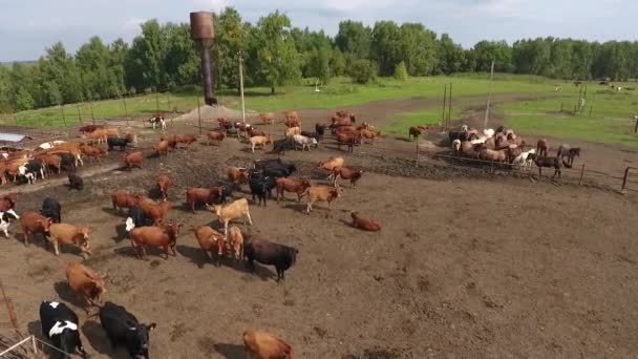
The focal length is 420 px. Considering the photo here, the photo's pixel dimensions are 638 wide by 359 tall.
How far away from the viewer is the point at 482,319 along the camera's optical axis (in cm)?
1014

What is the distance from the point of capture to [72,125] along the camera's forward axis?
3453 cm

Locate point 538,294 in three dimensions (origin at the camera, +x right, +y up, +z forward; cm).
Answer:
(578, -302, 1112)

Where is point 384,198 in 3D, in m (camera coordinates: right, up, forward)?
(2.77, -0.82, 17.84)

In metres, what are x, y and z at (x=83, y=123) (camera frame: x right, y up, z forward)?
(-19.62, 4.68, 35.25)

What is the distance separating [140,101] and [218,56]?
1211cm

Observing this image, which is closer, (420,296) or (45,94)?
(420,296)

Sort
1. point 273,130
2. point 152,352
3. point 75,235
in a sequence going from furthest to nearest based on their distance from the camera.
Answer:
point 273,130
point 75,235
point 152,352

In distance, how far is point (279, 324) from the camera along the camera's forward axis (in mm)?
9844

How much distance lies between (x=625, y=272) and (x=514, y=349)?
570 centimetres

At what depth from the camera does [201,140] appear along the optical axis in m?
27.6

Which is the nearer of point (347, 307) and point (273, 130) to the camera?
point (347, 307)

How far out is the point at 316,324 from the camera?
9.89 metres

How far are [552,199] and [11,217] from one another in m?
20.8

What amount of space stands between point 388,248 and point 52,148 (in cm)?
1832

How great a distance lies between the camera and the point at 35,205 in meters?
16.6

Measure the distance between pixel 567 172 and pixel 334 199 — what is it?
41.9ft

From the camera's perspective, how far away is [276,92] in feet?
185

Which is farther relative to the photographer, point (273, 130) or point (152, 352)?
point (273, 130)

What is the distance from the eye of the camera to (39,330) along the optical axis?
953 centimetres

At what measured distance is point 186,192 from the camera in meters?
16.8

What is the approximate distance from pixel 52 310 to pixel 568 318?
461 inches

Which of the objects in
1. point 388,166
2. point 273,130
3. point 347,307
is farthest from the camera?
point 273,130
